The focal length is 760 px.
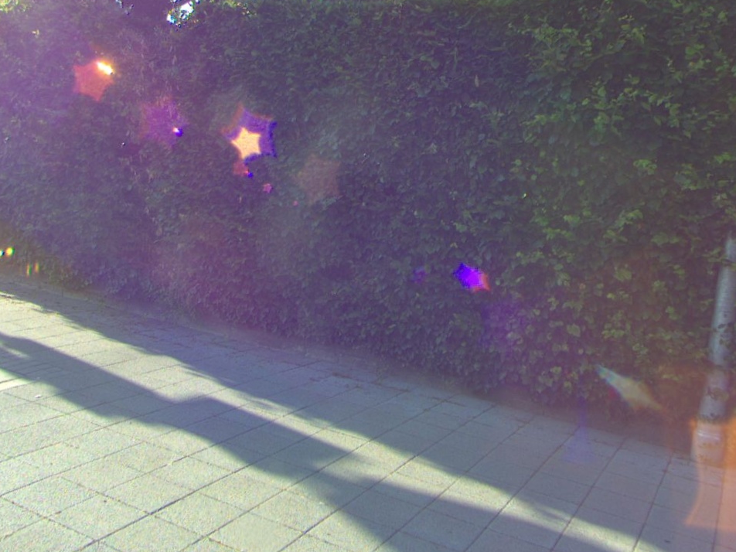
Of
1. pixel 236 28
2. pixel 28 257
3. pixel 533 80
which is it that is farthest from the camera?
pixel 28 257

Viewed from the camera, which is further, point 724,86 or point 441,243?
point 441,243

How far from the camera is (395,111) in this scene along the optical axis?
5.69m

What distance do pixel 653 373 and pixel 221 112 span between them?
3892 millimetres

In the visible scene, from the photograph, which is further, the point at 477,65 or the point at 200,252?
the point at 200,252

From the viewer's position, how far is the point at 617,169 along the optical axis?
16.7 ft

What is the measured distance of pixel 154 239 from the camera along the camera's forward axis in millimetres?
7514

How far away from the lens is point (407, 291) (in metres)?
5.86

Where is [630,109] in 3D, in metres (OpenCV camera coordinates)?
(1.69, -1.04, 4.99)

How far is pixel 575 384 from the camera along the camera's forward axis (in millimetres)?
5401

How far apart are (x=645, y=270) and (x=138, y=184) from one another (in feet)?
14.5

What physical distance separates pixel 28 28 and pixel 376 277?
14.4 feet

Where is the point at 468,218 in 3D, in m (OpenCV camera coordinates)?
(0.72, -0.40, 5.55)

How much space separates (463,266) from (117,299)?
3628 mm

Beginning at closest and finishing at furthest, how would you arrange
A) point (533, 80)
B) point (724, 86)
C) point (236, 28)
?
1. point (724, 86)
2. point (533, 80)
3. point (236, 28)

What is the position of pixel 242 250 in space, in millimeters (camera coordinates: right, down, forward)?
(-1083, -205, 6471)

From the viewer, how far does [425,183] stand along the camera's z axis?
18.8ft

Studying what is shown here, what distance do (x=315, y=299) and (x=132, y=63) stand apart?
2676 millimetres

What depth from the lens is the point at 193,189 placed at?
665 cm

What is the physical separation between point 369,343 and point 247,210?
151cm

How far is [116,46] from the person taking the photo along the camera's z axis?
22.6 ft

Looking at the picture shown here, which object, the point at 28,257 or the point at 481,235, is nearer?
the point at 481,235

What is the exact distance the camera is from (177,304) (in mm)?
7003
